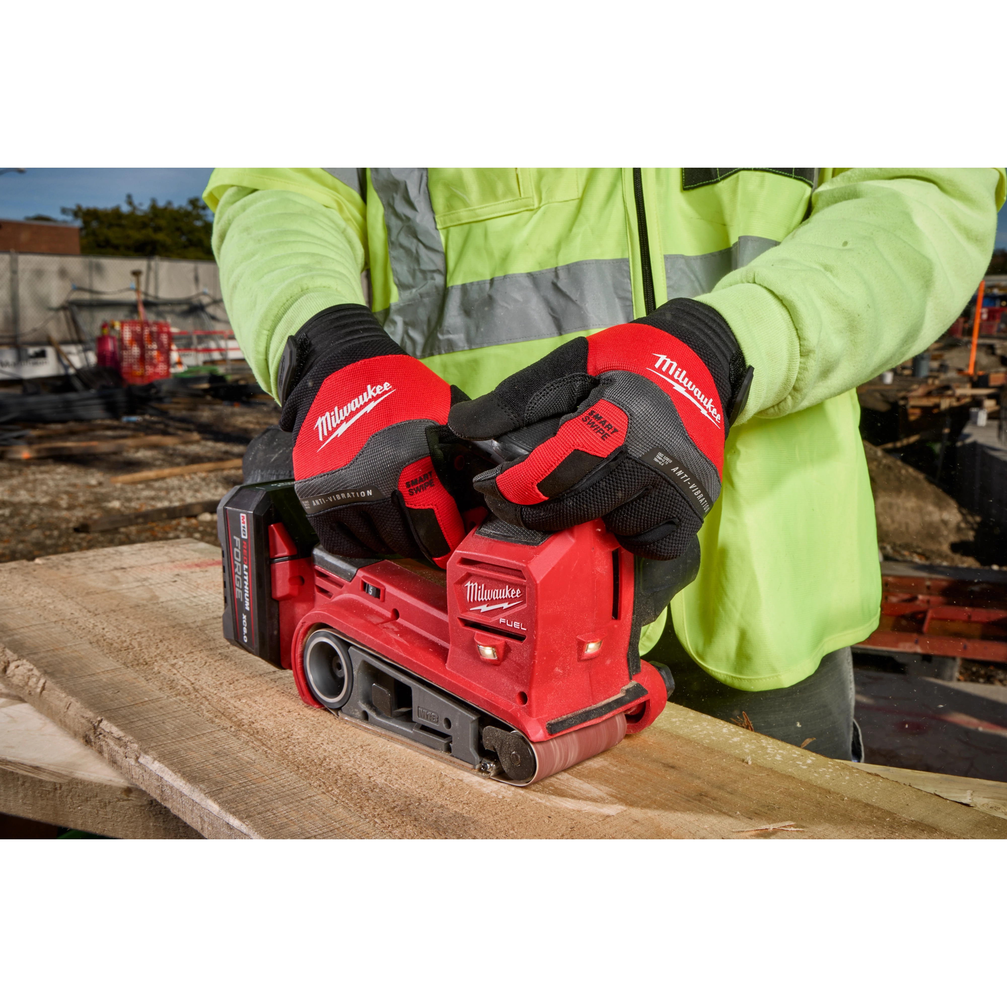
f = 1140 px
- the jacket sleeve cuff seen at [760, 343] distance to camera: 29.0 inches.
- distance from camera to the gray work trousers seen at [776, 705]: 35.6 inches.
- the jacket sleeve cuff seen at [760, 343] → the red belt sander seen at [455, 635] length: 11.2 inches.
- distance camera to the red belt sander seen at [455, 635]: 31.2 inches.
